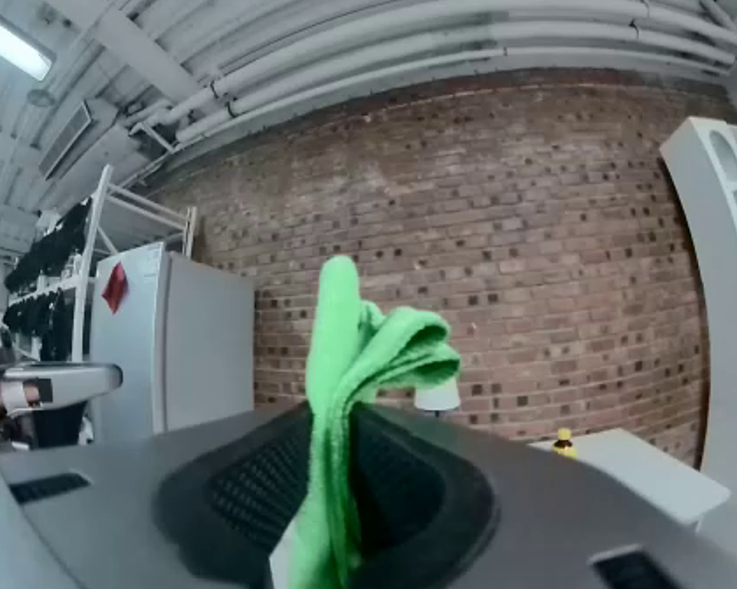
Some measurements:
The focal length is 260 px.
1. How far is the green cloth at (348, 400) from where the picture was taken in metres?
0.091 m
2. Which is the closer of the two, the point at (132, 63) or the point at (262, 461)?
the point at (262, 461)
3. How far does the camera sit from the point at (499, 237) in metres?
1.074 m
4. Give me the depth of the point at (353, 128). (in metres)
1.315 m
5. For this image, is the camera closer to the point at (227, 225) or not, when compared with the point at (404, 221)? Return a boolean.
false
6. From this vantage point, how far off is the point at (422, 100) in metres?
1.250 m
